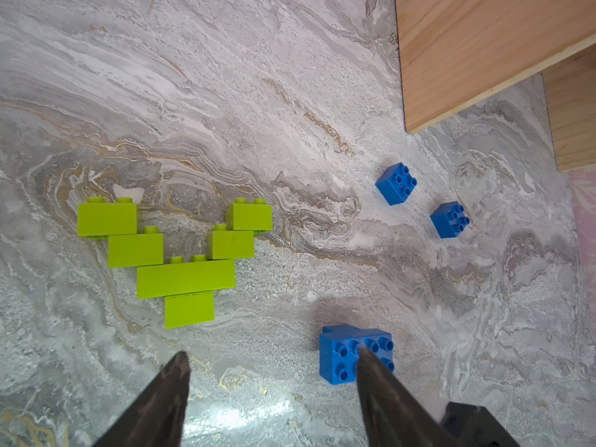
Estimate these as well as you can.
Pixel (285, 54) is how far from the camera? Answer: About 26.2cm from the camera.
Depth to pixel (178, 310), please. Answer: Somewhere near 16.1cm.
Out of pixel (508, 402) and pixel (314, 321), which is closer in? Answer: That's pixel (314, 321).
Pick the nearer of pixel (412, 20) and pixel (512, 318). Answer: Pixel (412, 20) is nearer.
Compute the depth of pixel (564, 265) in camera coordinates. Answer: Pixel (564, 265) sits about 48.3cm away.
